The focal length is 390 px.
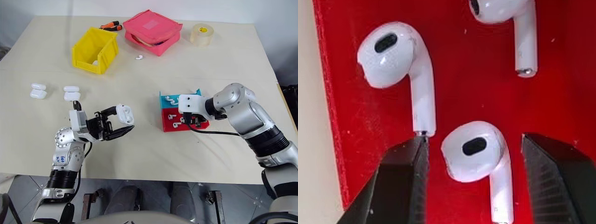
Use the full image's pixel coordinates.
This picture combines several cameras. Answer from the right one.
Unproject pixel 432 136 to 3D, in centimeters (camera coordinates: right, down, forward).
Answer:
(-0.5, 0.8, 12.5)

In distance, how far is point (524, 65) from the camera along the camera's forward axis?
124mm

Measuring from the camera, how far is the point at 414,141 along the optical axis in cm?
9.5

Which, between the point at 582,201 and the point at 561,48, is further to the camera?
the point at 561,48

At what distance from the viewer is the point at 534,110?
0.129 metres

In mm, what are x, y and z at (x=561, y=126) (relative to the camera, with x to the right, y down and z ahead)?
(39, 5, 131)

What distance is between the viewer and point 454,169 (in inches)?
4.60

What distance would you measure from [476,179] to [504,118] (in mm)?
22

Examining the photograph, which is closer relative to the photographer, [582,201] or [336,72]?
[582,201]

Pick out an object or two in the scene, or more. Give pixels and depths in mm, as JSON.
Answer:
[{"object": "red tray", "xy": [332, 57], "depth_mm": 120}]

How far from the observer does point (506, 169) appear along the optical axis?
0.123 m

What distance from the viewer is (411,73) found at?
0.389ft

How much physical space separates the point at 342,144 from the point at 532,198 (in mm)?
61

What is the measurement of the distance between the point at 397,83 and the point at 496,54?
0.109 ft

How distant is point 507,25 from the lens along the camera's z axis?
0.419ft

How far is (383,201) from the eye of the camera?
2.76 inches

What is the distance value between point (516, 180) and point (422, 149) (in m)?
0.048
